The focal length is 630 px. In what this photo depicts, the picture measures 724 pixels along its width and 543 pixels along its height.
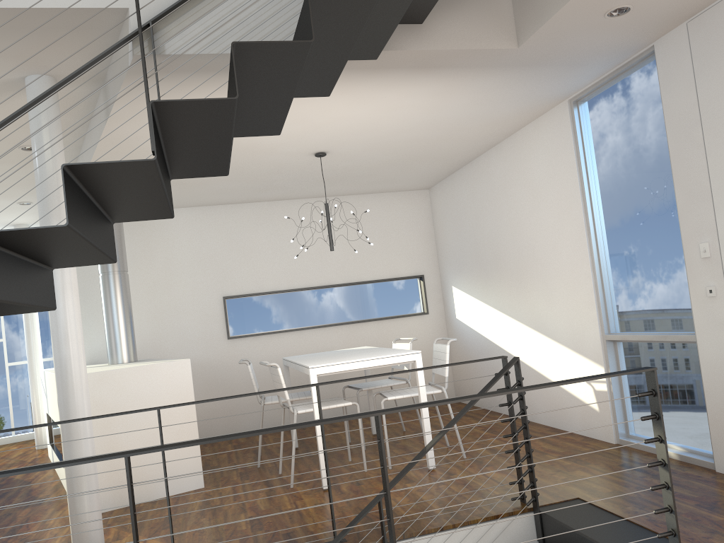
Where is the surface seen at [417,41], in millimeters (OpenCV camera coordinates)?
(262, -1164, 2959)

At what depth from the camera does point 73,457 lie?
3099 millimetres

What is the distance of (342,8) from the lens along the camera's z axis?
6.72 feet

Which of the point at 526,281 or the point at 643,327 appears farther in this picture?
the point at 526,281

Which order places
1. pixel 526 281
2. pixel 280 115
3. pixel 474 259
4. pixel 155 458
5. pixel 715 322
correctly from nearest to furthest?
1. pixel 280 115
2. pixel 715 322
3. pixel 155 458
4. pixel 526 281
5. pixel 474 259

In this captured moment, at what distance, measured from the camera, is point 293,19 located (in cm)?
282

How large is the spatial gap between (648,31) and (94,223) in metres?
2.71

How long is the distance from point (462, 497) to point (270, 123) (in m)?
2.07

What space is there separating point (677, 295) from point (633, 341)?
0.50m

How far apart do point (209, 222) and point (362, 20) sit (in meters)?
4.09

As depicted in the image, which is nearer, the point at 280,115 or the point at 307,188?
the point at 280,115

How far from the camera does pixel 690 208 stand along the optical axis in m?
3.10

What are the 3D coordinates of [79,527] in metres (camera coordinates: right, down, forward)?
(-1.39, 1.18, 3.08)

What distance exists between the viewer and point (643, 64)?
11.2 ft

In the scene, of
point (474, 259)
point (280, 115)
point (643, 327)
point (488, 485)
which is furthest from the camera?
point (474, 259)

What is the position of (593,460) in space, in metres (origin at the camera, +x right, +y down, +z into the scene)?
(1.33, 0.99, 3.60)

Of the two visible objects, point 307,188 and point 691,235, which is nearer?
point 691,235

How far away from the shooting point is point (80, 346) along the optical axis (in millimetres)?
3173

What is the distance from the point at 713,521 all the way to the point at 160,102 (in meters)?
2.56

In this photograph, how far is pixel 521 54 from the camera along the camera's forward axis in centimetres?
317

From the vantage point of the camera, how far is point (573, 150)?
13.1ft

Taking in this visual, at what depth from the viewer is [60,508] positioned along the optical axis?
4.00 meters

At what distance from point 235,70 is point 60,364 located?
189 centimetres
